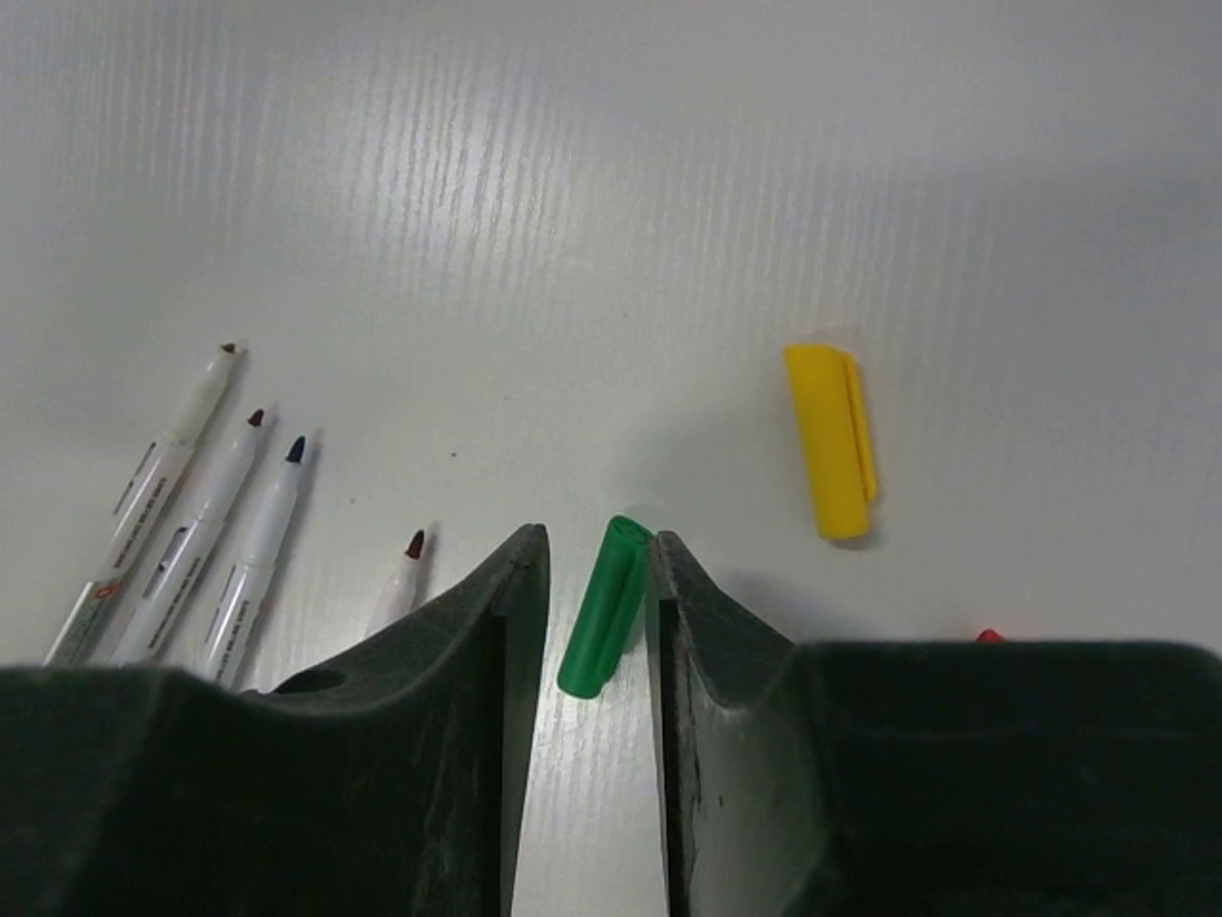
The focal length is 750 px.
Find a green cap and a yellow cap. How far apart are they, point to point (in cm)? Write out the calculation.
Green cap: pixel (617, 581), depth: about 17.2 cm
Yellow cap: pixel (829, 405), depth: about 15.8 cm
Offset in the image plane: about 6.0 cm
Depth offset = 17.2 - 15.8 = 1.4 cm
Total distance = sqrt(offset in the image plane^2 + depth offset^2) = sqrt(6.0^2 + 1.4^2) = 6.2 cm
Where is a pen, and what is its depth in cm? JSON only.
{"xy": [142, 505], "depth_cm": 20.7}
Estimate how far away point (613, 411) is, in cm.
17.8
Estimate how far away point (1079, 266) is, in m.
0.153
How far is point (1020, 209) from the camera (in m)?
0.155
